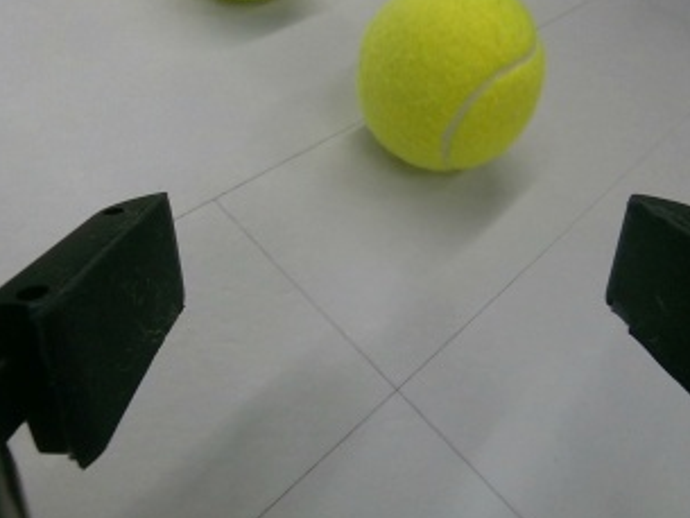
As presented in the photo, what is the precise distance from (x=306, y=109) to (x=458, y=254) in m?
0.09

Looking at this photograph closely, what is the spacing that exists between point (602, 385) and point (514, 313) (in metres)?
0.03

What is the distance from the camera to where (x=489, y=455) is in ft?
0.44

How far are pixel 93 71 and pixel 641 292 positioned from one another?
22.2cm

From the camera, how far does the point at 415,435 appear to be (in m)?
0.13

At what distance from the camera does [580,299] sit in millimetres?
166

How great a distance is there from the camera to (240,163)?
0.19 meters

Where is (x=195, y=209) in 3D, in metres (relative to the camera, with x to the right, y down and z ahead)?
(-0.051, -0.017, 0.172)

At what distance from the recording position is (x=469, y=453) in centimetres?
13.3

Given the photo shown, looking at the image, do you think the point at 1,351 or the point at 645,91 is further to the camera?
the point at 645,91

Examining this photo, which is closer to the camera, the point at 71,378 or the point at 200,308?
the point at 71,378

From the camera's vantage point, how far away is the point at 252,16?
248 millimetres

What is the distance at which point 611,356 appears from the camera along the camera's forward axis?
0.15 m

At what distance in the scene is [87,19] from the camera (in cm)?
23.5

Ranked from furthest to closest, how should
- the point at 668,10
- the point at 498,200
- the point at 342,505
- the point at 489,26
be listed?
the point at 668,10 > the point at 498,200 > the point at 489,26 > the point at 342,505

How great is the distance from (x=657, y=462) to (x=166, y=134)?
0.20 meters

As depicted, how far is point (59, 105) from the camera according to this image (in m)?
0.20

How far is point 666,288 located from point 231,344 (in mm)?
109

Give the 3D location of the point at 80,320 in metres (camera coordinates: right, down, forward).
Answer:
(-0.036, 0.008, 0.067)

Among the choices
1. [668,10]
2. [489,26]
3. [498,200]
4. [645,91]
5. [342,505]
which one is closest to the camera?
[342,505]

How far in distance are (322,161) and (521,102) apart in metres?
0.08

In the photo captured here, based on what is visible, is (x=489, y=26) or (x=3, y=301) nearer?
(x=3, y=301)

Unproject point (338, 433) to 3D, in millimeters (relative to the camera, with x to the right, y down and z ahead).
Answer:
(-2, 47, 132)
